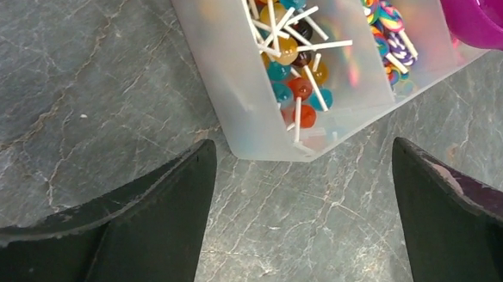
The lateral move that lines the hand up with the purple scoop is 14 cm right.
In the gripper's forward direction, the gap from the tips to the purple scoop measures 14 cm.
